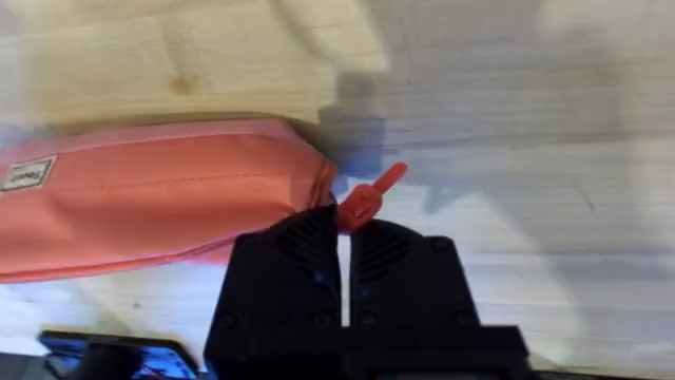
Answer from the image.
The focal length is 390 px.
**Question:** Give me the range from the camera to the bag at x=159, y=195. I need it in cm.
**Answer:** around 20.1 centimeters

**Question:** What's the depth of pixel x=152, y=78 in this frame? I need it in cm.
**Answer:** around 22.1 centimeters

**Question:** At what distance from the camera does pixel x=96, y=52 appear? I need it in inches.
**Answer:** around 8.5 inches

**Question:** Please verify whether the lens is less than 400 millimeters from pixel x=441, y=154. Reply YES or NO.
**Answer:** YES

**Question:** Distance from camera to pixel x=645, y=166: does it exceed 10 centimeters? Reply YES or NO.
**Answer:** YES

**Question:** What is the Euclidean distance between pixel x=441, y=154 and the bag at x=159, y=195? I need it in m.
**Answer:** around 0.156 meters

